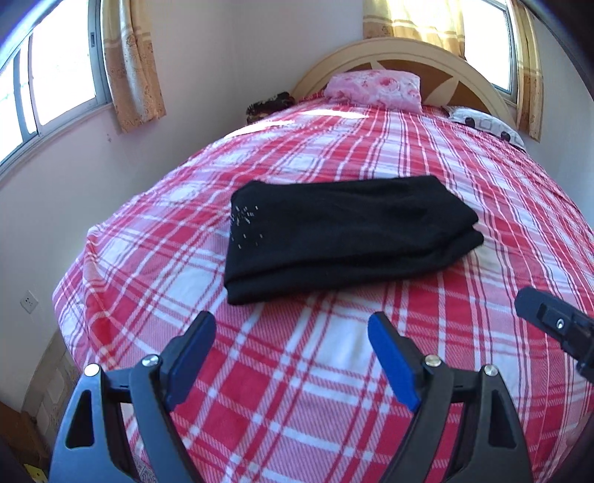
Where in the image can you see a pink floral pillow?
(373,89)

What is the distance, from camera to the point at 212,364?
16.1 cm

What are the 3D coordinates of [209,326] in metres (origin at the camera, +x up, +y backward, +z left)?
(-0.036, -0.102, 0.040)

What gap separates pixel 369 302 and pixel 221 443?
16.7 centimetres

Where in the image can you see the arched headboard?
(408, 55)

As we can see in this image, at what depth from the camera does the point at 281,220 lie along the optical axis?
23.7cm

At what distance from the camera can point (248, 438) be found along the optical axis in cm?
11.9

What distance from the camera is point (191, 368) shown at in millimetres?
77

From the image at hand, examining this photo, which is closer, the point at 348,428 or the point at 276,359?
the point at 348,428

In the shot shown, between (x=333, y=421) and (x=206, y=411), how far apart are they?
94 millimetres

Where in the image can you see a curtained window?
(52, 81)

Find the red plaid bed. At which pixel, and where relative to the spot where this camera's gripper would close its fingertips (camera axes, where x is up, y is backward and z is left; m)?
(297, 371), offset (-0.053, -0.022, -0.005)

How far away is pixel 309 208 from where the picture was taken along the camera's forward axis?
0.819 feet

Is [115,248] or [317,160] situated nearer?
[115,248]

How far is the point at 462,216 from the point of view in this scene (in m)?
0.205

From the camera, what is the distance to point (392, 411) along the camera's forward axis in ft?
0.396

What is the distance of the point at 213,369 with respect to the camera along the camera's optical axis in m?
0.158

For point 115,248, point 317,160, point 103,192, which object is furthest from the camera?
point 103,192

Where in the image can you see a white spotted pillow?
(486, 124)

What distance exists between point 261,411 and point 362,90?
1.323 metres

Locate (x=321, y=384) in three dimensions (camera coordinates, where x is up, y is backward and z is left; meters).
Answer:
(-0.095, -0.144, -0.022)

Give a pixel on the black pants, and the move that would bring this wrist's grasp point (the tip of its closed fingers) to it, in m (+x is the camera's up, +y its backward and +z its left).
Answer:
(345,232), offset (0.055, -0.086, -0.054)

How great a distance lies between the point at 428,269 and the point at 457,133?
3.048 ft
